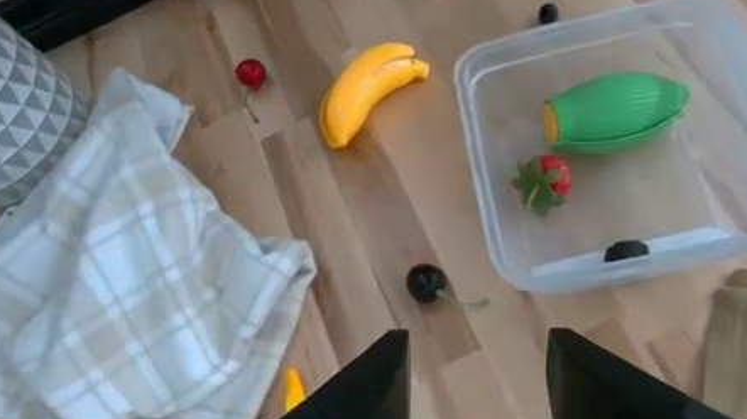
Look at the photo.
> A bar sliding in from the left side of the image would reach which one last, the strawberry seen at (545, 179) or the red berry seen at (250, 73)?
The strawberry
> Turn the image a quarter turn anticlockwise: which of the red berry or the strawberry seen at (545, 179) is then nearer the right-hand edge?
The strawberry
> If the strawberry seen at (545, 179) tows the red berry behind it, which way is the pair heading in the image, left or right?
Right
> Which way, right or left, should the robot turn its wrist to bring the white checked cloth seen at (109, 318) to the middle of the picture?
Left
